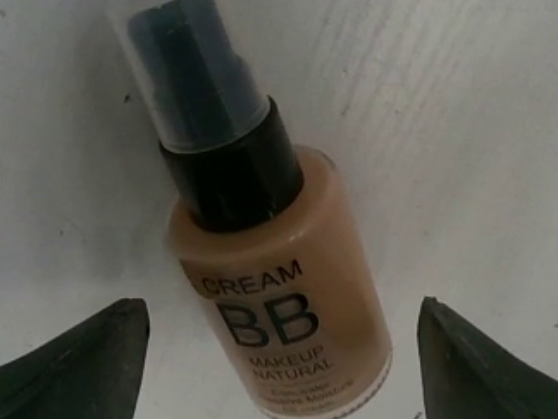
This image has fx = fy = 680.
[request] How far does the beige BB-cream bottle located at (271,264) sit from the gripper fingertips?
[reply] 3.0 centimeters.
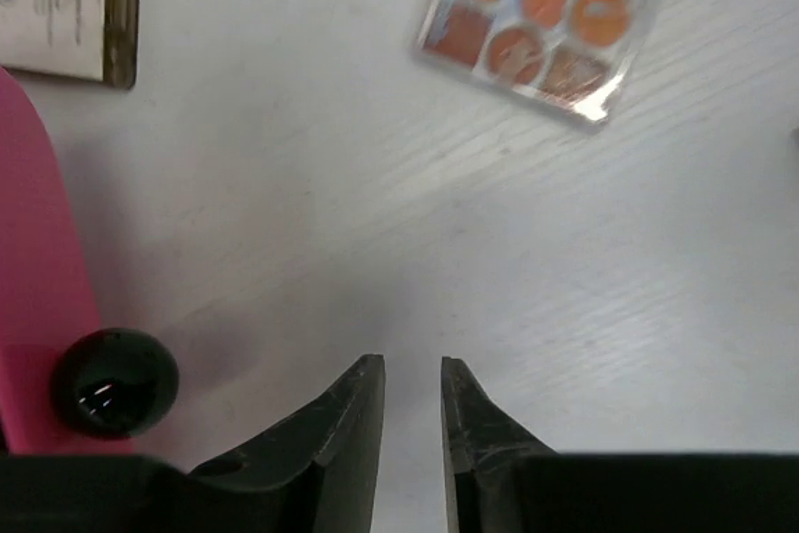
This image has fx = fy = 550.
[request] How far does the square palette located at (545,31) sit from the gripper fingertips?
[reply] 12.2 centimeters.
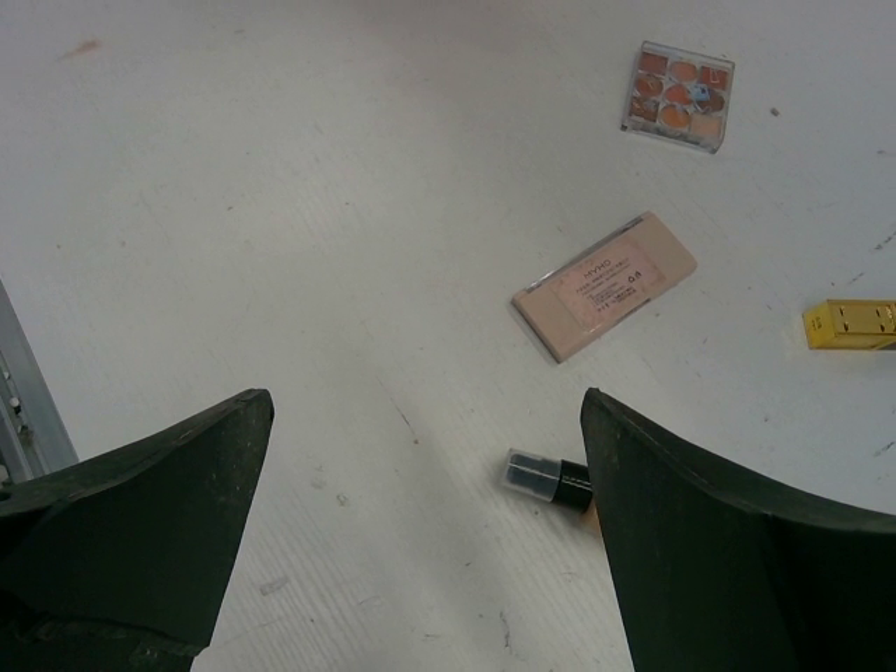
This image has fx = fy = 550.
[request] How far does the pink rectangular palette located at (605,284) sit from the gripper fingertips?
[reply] 19.8 centimeters.
